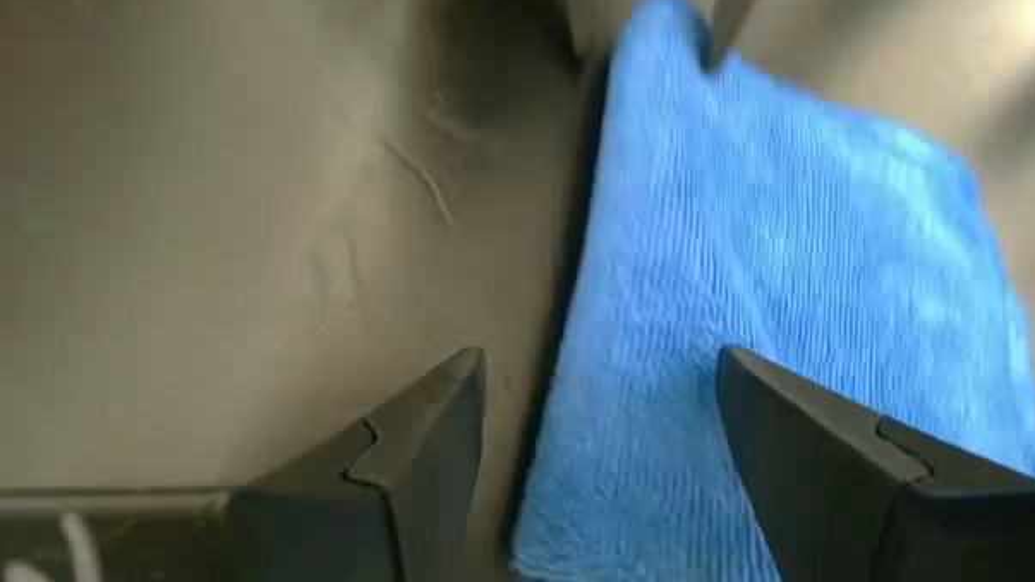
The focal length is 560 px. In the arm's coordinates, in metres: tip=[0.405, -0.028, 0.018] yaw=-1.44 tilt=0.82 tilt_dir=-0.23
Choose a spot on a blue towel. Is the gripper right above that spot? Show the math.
Blue towel: pixel (792, 241)
Spot straight below the gripper: (592, 381)
Offset right in the picture: about 0.057 m
Offset up in the picture: about 0.041 m
Picture right, in the arm's axes = (cos(yaw), sin(yaw)) = (cos(-1.44), sin(-1.44)) = (0.130, -0.991)
Picture up, in the arm's axes = (-sin(yaw), cos(yaw)) = (0.991, 0.130)
Move = offset right * picture right + offset up * picture up = 0.057 * (0.130, -0.991) + 0.041 * (0.991, 0.130) = (0.048, -0.051) m
New position = tip + move = (0.405, -0.028) + (0.048, -0.051) = (0.453, -0.079) m
Distance to move = sqrt(0.048^2 + (-0.051)^2) = 0.070 m
Lined up (within 0.02 m)? 0.070 >= 0.02, so no
